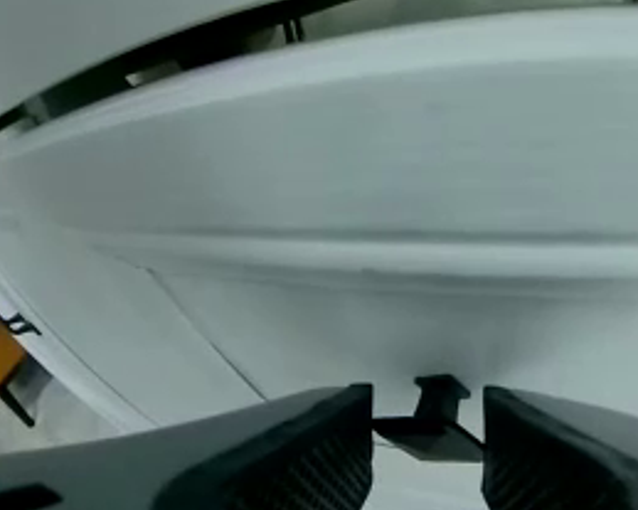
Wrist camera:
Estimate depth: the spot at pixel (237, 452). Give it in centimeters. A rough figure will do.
8
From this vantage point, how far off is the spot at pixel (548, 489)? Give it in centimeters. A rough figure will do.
7
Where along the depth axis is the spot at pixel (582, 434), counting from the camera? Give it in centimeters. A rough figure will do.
7
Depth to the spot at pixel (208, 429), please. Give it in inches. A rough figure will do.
3
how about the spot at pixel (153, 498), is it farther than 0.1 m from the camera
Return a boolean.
false
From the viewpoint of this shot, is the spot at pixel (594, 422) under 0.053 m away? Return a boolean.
false
